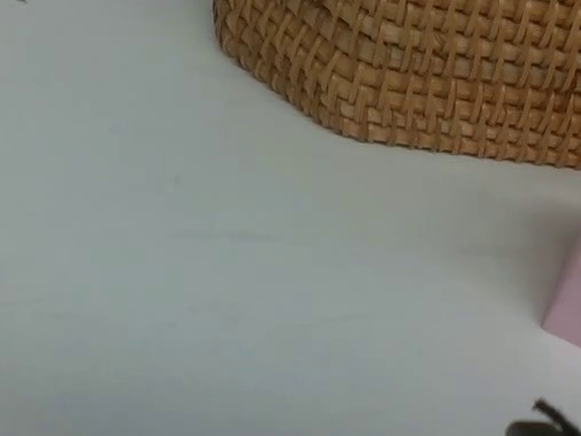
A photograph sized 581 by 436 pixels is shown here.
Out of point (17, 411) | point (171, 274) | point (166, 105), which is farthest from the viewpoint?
point (166, 105)

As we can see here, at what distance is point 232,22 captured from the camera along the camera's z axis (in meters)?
0.330

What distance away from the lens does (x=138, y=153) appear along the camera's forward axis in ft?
0.954

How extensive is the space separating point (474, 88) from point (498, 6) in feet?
0.089

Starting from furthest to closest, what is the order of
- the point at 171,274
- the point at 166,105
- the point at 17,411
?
the point at 166,105
the point at 171,274
the point at 17,411

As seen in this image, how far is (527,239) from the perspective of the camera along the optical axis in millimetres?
295

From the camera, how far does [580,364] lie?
26.4cm

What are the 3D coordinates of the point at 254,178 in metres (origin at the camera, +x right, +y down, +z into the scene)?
(-0.010, -0.011, 0.292)

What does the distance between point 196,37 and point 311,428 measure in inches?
6.06

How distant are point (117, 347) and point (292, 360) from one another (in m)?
0.041

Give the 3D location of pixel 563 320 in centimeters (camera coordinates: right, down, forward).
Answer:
(6.9, 2.6, 26.6)

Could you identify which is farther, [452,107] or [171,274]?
[452,107]

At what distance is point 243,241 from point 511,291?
0.238 feet

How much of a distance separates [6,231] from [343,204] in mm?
92

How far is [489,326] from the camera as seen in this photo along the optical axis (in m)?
0.267

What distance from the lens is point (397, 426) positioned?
0.781 ft

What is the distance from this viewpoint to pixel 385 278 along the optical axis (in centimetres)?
27.3

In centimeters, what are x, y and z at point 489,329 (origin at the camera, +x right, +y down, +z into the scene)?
(5.1, 2.9, 26.6)

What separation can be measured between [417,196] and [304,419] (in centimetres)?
9.0

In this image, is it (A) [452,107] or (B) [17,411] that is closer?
(B) [17,411]

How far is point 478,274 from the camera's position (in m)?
0.281

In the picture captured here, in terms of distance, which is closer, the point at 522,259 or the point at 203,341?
the point at 203,341

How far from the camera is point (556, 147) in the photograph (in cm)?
31.9
